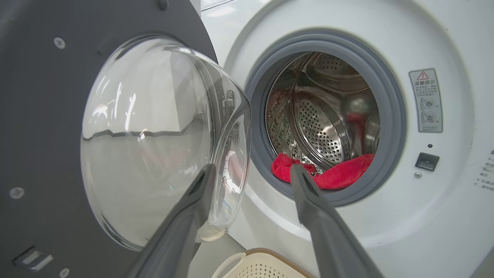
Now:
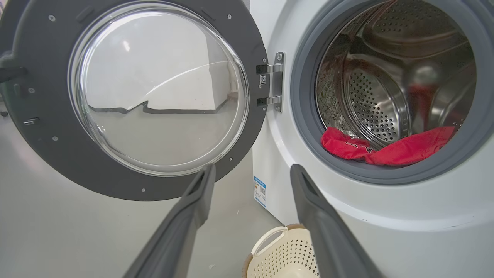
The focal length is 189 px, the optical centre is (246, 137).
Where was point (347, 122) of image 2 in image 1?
[299, 146]
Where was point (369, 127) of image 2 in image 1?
[318, 150]
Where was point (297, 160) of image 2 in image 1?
[251, 188]
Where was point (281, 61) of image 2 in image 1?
[232, 97]
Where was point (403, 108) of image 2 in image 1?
[344, 133]
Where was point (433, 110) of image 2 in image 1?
[367, 135]
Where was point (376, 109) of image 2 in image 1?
[323, 134]
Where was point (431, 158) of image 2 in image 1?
[356, 184]
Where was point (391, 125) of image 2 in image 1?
[336, 148]
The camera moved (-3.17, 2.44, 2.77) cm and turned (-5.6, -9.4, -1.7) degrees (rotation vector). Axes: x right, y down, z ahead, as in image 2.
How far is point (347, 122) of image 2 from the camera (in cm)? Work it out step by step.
In image 1: (299, 146)
Lens distortion: small
Corrected for the turn = (299, 146) rotated by (5.6, 9.4, 1.7) degrees = (334, 130)
Disparity in x = 334 - 347 = -13 px
Pixels from centre = 334 - 246 = 88 px
Depth = (focal length * move right - pixels from centre * move ahead) / disparity = (189 * (-3.17) - 88 * 2.77) / (-13) = (-599.13 - 243.76) / (-13) = -842.89 / (-13) = 64.8 cm
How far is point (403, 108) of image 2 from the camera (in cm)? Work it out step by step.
In image 1: (344, 133)
Lens distortion: too large to triangulate
Depth by eye ~ 54.7 cm
